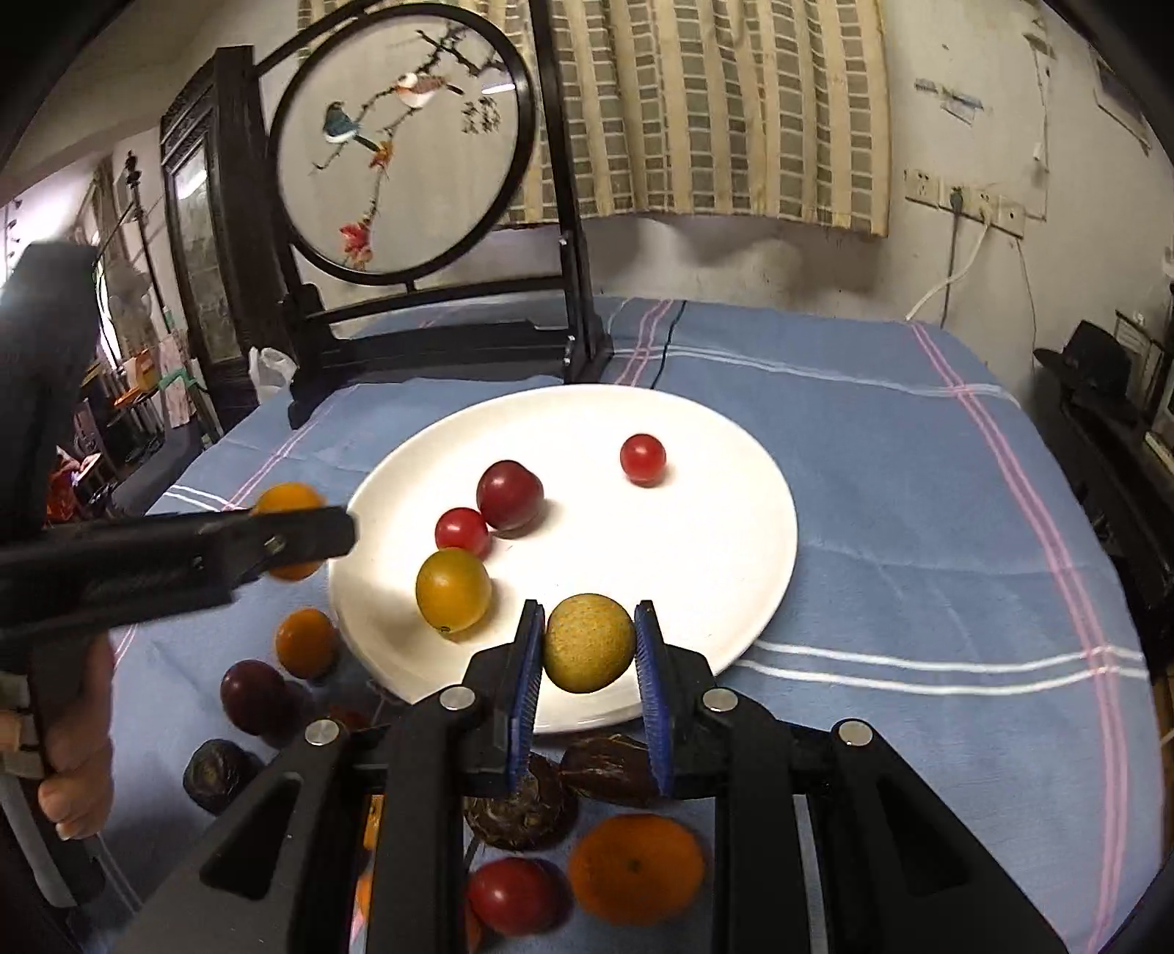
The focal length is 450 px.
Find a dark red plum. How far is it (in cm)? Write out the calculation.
Pixel: (508, 494)
Edge pixels: (481, 476), (535, 516)
Size in the image = √((535 - 481)² + (516 - 476)²) = 67 px
Real size ≈ 3.8 cm
Distance from the camera = focal length · real size / size in the image = 450 · 3.8 / 67 = 25.5 cm
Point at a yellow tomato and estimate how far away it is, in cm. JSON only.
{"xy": [453, 589], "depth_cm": 19.5}
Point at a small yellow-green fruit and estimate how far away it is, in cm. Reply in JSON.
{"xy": [589, 643], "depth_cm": 10.9}
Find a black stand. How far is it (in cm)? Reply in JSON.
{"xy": [400, 140], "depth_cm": 28.6}
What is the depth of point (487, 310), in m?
0.62
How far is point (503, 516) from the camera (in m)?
0.25
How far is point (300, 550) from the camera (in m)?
0.13
